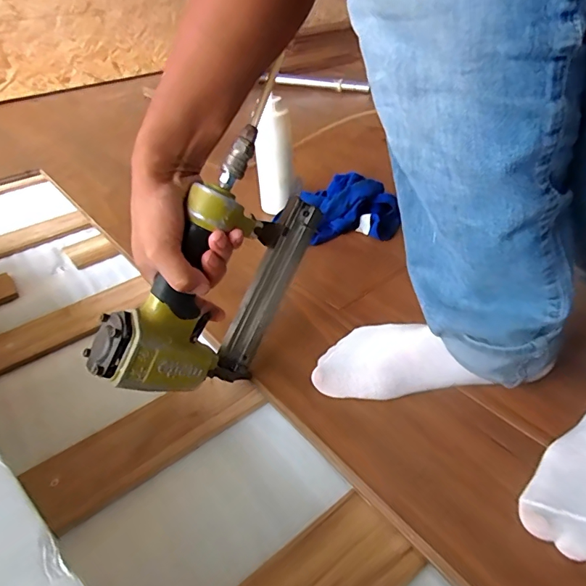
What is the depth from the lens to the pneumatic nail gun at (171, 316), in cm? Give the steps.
Edges: (255, 126), (87, 370)
Actual span across the line of sight ≈ 29.9 cm
Apparent span = √((255 - 87)² + (370 - 126)²) = 296 px
Focal length ≈ 450 px
Distance from the camera = focal length × actual span / apparent span = 450 × 29.9 / 296 = 45.5 cm
